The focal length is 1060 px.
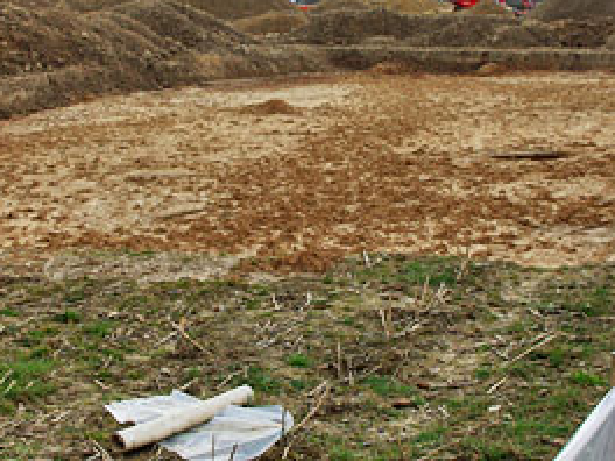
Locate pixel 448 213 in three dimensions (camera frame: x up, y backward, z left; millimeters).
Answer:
(198, -11731, -1543)

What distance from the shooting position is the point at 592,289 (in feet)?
27.7

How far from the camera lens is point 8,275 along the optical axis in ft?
29.7

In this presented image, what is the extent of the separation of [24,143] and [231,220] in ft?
24.1

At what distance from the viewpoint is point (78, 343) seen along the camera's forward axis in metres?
7.38

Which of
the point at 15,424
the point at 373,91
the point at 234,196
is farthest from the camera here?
the point at 373,91

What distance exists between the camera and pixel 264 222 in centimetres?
1133

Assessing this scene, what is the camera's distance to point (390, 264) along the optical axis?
371 inches

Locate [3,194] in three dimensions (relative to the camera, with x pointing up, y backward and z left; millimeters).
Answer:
(454, -13180, 3811)

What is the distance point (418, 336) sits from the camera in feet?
24.5

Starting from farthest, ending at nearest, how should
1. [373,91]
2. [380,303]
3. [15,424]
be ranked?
1. [373,91]
2. [380,303]
3. [15,424]

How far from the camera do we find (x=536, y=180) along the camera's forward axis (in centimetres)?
1382

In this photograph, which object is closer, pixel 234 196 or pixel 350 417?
pixel 350 417

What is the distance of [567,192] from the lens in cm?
1304

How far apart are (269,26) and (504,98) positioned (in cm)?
2267

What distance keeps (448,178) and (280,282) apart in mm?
5595

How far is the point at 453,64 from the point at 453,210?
855 inches

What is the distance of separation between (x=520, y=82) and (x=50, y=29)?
12.4 meters

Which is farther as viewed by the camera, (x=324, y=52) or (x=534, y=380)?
(x=324, y=52)

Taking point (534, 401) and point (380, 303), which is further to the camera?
point (380, 303)

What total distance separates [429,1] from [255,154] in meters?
44.1

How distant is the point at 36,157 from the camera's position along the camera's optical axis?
16.0m

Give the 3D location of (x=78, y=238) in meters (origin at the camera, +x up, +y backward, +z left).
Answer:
(-0.08, -10.72, 2.33)
